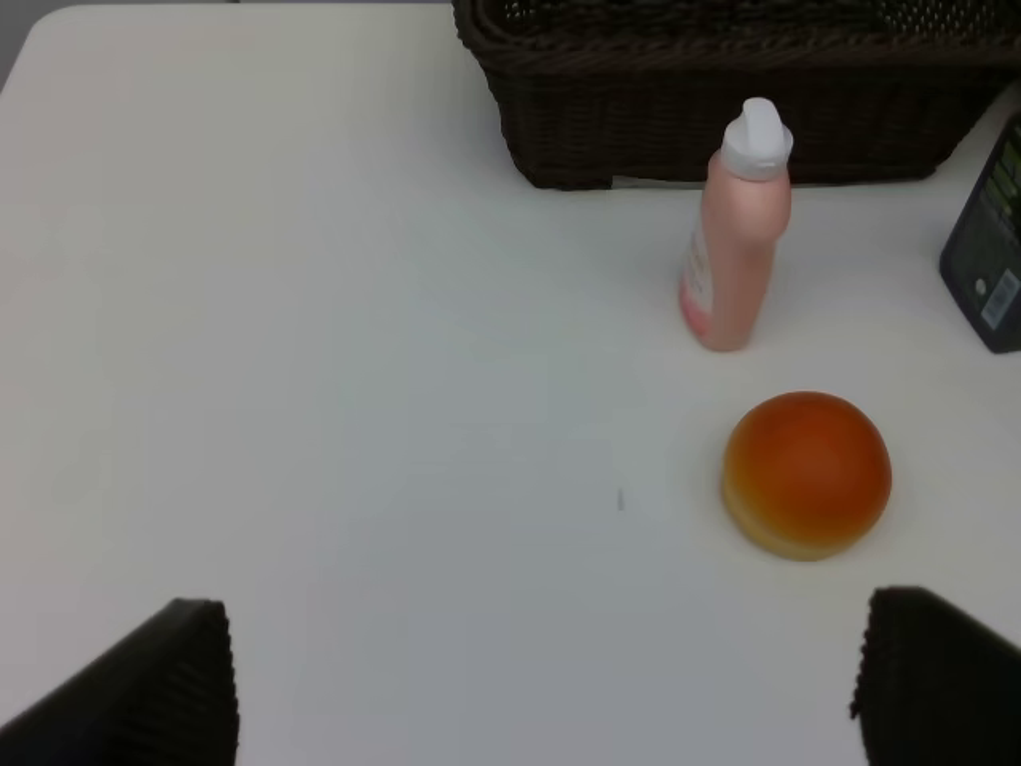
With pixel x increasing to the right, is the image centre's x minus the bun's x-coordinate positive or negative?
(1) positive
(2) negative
(2)
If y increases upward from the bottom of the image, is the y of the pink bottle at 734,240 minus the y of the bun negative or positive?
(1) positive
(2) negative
(1)
